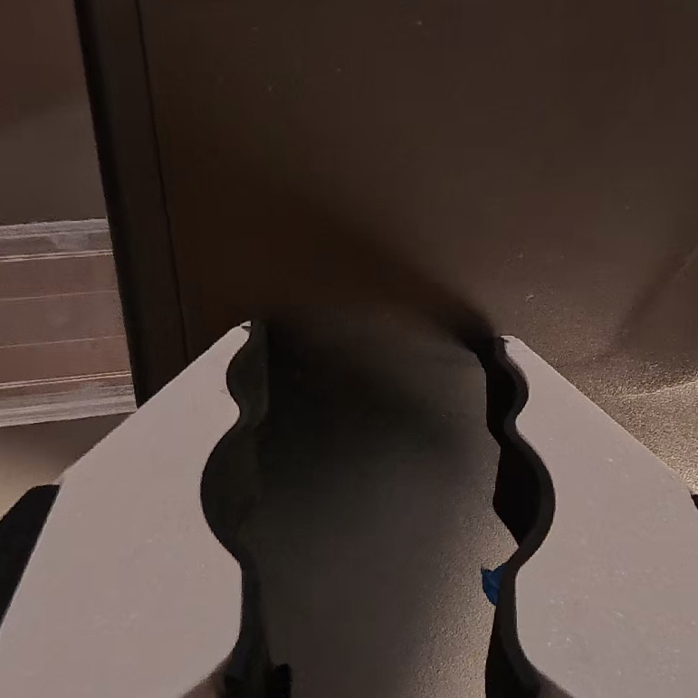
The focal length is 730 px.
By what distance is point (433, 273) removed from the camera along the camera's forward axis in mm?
154

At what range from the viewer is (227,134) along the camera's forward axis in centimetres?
15.1

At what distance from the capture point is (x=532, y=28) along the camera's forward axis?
0.488 ft

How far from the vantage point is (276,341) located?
155mm

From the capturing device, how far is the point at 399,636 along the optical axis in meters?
0.162

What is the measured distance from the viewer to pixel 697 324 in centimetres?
15.4

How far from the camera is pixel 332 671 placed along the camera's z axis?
164 mm

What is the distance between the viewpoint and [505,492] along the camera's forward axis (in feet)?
0.352

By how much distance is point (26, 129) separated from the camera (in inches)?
14.43
